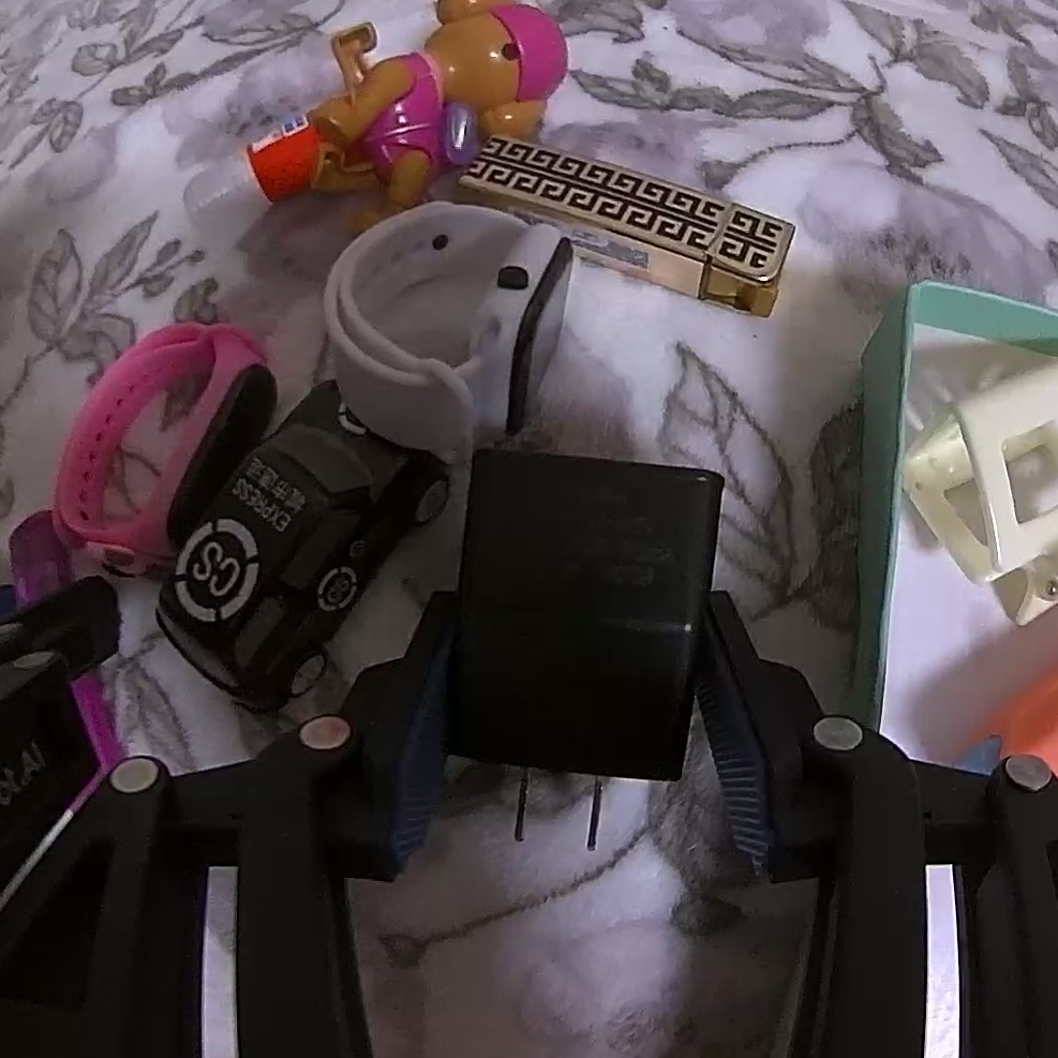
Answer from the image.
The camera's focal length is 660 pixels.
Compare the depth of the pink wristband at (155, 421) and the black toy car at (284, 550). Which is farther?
pink wristband
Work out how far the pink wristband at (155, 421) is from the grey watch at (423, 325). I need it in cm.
7.5
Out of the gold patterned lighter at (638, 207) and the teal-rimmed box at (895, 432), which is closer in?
teal-rimmed box
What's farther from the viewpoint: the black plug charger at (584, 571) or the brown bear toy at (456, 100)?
brown bear toy
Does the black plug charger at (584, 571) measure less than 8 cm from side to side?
yes
